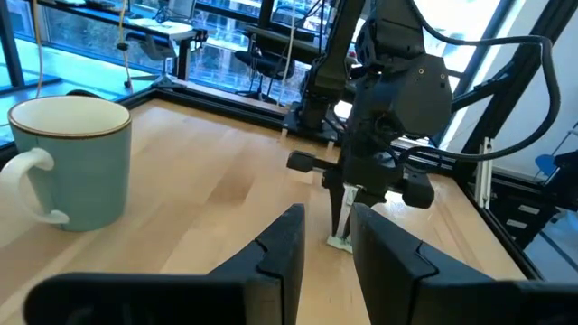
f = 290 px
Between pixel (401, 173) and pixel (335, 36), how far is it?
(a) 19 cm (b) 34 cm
b
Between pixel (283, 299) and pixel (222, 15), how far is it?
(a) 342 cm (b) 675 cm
a
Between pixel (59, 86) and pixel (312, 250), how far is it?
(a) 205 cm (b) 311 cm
b
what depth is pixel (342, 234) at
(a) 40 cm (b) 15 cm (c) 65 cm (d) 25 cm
a
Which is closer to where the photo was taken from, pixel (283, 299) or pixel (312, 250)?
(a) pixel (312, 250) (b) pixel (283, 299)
b
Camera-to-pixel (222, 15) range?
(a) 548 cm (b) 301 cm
b
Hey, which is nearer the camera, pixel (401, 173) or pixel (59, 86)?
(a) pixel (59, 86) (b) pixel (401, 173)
b
